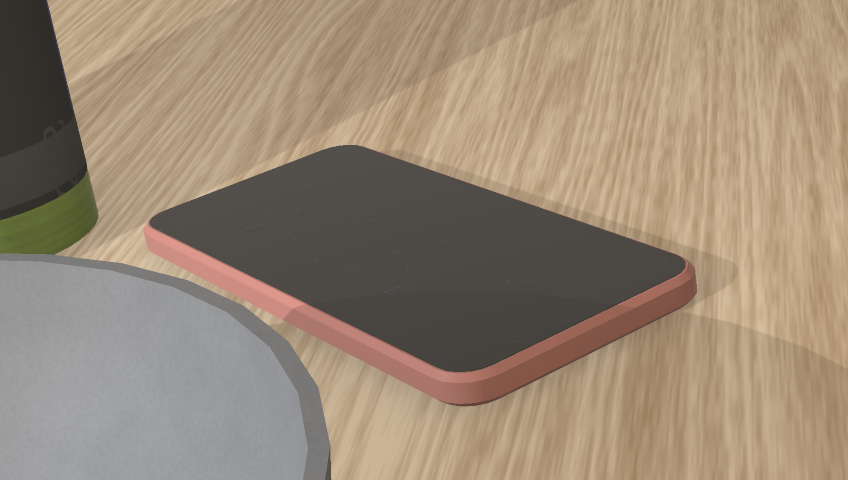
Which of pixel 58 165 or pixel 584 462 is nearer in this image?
pixel 584 462

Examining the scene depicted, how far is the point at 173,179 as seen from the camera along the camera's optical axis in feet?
1.75

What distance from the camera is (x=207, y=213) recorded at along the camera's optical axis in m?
0.48

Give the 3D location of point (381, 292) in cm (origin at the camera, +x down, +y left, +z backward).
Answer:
(1.2, 1.0, -41.3)

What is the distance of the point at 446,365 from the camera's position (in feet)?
1.22

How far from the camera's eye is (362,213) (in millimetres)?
461

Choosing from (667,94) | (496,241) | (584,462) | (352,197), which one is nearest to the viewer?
(584,462)

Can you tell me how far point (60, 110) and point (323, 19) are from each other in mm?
203

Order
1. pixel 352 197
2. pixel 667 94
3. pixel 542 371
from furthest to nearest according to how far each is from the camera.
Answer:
pixel 667 94, pixel 352 197, pixel 542 371

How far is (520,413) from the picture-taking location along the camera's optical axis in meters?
0.37

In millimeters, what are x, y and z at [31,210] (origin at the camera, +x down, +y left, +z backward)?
(-8, 108, -482)

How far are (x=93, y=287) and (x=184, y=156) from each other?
0.25 meters

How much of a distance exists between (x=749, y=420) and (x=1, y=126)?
0.23 m

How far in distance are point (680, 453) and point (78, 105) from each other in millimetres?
338

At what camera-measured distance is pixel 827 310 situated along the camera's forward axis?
388 mm

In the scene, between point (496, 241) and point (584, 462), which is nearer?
point (584, 462)

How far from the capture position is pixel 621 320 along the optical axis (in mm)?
387

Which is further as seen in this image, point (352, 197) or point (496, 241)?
point (352, 197)

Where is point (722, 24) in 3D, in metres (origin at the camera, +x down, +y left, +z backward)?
(-0.073, -0.101, -0.591)

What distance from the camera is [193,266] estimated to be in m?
0.46

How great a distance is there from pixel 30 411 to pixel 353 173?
18.6cm

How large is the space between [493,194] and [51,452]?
0.18 metres

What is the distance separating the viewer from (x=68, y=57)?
0.68 meters
